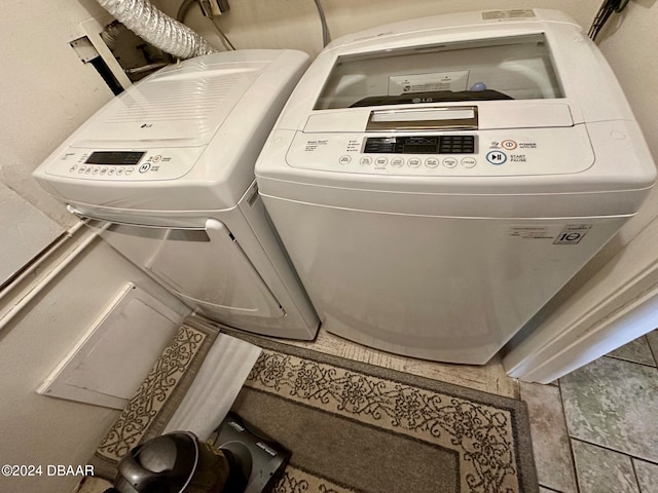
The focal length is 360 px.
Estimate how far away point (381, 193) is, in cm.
66.1
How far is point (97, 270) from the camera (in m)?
1.18
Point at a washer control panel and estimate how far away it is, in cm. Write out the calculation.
Position in the image: (446, 153)
Edge pixels: (286, 156), (591, 150)
Size in pixels = sqrt((591 - 286)**2 + (156 - 150)**2) = 305 px
Actual size ~ 54.6 cm
Depth = focal length * actual size / size in pixels = 360 * 54.6 / 305 = 64.4 cm
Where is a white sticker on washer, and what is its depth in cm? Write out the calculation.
Position in the image: (551, 232)
Edge pixels: (507, 232), (586, 233)
Size in pixels = sqrt((586 - 507)**2 + (233 - 232)**2) = 79 px
Actual size ~ 14.2 cm
Depth = focal length * actual size / size in pixels = 360 * 14.2 / 79 = 64.7 cm
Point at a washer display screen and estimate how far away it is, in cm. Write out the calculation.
Position in the image: (421, 145)
Edge pixels: (365, 145), (474, 144)
Size in pixels = sqrt((474 - 365)**2 + (145 - 144)**2) = 109 px
Actual size ~ 20.4 cm
Depth = focal length * actual size / size in pixels = 360 * 20.4 / 109 = 67.4 cm
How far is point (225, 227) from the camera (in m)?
0.83
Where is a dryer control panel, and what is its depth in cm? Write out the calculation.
Position in the image: (124, 163)
Edge pixels: (46, 167), (198, 157)
Size in pixels = sqrt((198 - 46)**2 + (167 - 157)**2) = 152 px
Actual size ~ 35.0 cm
Depth = focal length * actual size / size in pixels = 360 * 35.0 / 152 = 82.9 cm
